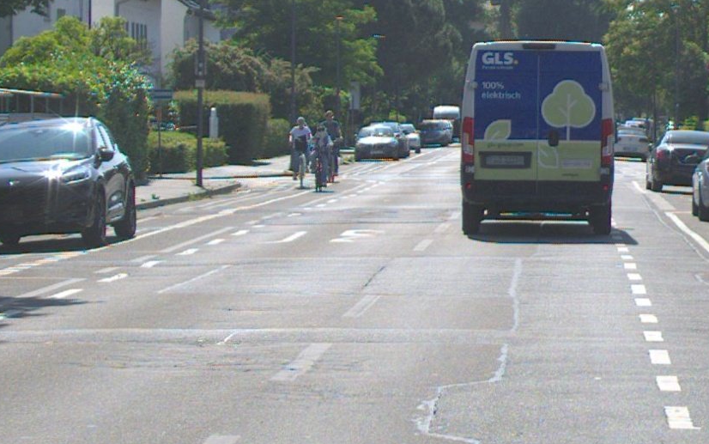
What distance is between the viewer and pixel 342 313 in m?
22.6

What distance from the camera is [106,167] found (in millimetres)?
37017

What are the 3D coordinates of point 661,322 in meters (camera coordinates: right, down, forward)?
(2.32, 0.76, 22.22)

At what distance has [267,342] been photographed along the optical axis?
2004 cm

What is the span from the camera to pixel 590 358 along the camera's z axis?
61.2 feet

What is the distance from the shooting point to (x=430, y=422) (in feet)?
48.3

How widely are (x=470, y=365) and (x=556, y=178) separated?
67.5 feet

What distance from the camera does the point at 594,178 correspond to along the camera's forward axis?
3814 cm

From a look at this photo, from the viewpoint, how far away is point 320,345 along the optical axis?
64.1 feet

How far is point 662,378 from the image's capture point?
17221 millimetres

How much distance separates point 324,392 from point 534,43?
882 inches

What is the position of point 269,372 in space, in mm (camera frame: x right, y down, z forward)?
(-500, 877, 17305)

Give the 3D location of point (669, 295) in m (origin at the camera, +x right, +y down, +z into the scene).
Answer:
(2.74, 0.64, 25.55)

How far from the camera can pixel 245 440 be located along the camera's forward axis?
13737 mm
